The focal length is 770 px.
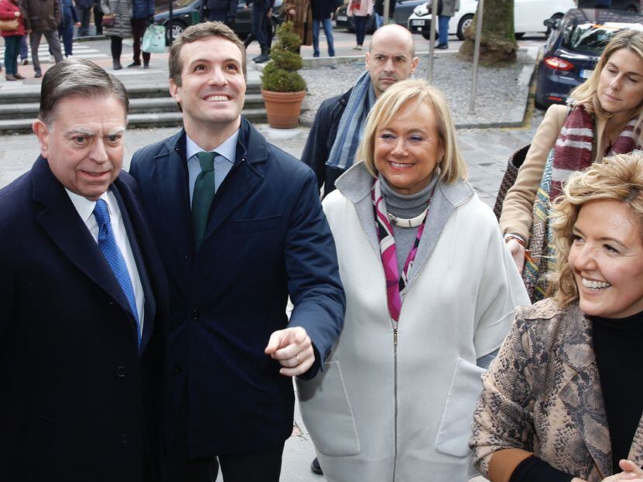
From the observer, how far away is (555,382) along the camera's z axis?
1955mm

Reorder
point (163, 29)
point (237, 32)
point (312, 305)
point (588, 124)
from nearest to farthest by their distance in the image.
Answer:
point (312, 305) → point (588, 124) → point (163, 29) → point (237, 32)

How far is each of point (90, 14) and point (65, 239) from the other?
21051 millimetres

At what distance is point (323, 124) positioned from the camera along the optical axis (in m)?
4.01

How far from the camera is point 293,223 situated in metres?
2.48

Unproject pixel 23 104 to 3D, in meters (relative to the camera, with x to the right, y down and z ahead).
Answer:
(-4.22, -1.94, 11.22)

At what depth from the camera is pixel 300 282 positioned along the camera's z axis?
2.38m

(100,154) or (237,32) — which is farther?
(237,32)

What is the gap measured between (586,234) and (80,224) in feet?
4.43

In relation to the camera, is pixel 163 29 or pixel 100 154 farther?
pixel 163 29

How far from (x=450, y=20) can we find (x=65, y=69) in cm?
1908

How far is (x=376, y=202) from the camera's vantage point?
2.63 metres

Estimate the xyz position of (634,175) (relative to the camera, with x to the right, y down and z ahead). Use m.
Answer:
(0.78, -0.16, 1.88)

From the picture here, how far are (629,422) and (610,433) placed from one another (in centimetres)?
6

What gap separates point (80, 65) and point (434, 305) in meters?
1.27

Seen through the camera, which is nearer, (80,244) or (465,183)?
(80,244)

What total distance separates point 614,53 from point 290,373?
6.56 feet

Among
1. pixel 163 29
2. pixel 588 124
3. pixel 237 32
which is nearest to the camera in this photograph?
pixel 588 124

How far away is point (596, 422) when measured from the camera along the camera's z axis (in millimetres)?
1901

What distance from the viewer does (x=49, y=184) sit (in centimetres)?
213

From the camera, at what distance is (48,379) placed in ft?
6.97

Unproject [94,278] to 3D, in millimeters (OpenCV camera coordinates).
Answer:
(-611, 100, 2107)

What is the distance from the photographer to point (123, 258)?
2.29 m
